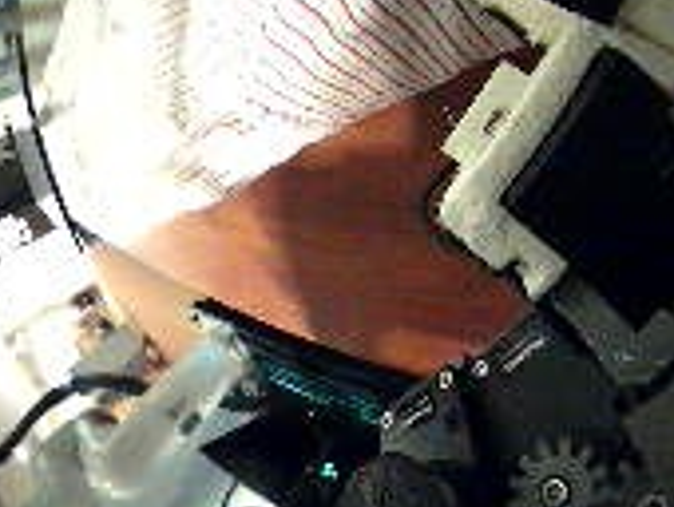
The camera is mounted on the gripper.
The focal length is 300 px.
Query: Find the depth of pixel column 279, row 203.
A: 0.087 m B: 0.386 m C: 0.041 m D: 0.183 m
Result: D
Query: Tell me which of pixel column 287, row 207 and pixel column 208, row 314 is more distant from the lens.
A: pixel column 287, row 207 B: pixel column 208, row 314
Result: B
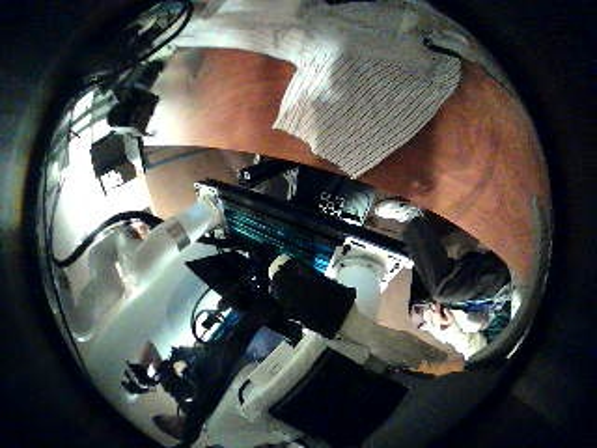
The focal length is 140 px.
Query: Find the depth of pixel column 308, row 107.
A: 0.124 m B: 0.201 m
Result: A
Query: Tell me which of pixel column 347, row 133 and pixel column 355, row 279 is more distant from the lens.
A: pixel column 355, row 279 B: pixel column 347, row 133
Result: A
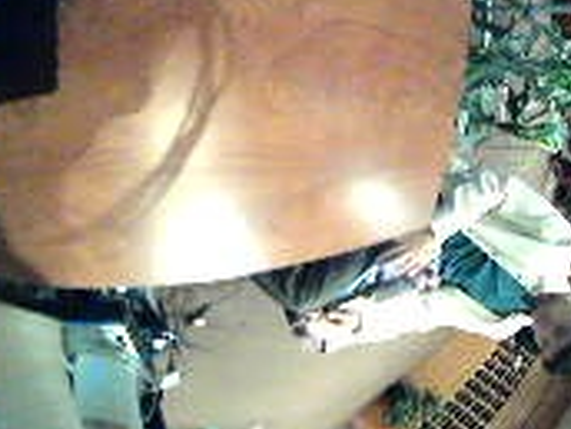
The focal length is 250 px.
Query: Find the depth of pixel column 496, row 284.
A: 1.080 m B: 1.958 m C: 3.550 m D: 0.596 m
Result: D
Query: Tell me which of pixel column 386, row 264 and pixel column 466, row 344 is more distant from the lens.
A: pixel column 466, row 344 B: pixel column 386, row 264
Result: A
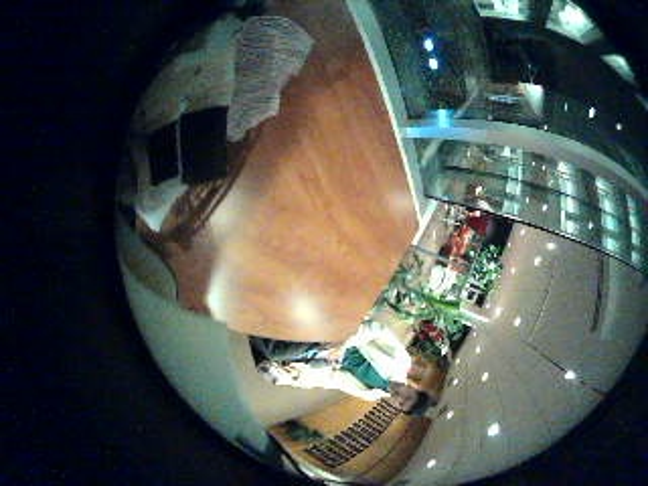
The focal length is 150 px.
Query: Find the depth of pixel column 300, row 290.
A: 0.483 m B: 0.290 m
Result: B
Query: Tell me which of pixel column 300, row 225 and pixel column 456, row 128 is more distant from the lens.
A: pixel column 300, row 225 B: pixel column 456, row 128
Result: B
